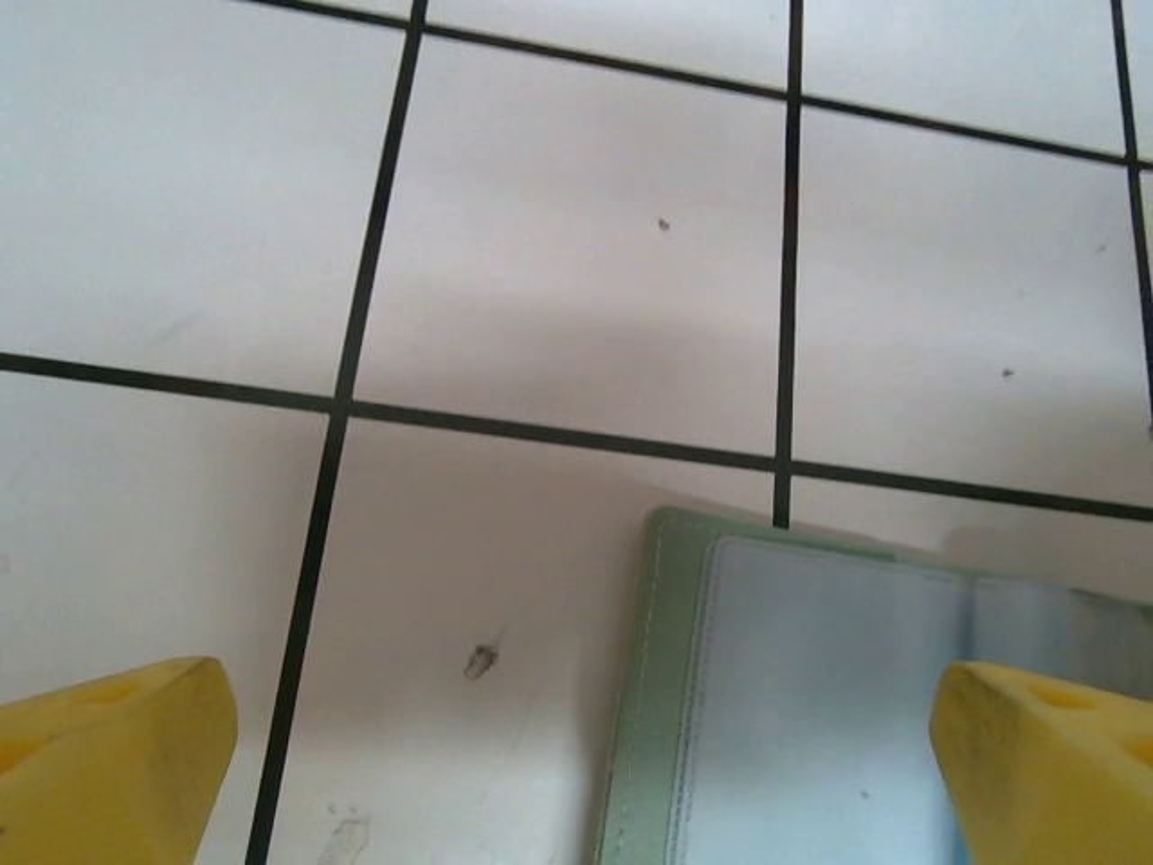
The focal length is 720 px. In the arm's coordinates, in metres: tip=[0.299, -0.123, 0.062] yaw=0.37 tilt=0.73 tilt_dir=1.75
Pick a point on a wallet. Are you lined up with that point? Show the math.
Wallet: pixel (820, 705)
Going straight down, the gripper lands at: (538, 670)
Gap right in the image ≈ 0.060 m
Gap up in the image ≈ -0.008 m
Image right, in the arm's axes = (cos(yaw), sin(yaw)) = (cos(0.37), sin(0.37)) = (0.932, 0.362)
Image up, in the arm's axes = (-sin(yaw), cos(yaw)) = (-0.362, 0.932)
Move = gap right × image right + gap up × image up = 0.060 × (0.932, 0.362) + (-0.008) × (-0.362, 0.932) = (0.059, 0.014) m
Goal = tip + move = (0.299, -0.123) + (0.059, 0.014) = (0.358, -0.109) m
Length of the move = √(0.059² + 0.014²) = 0.061 m
Lined up (within 0.02 m)? 0.061 ≥ 0.02, so no
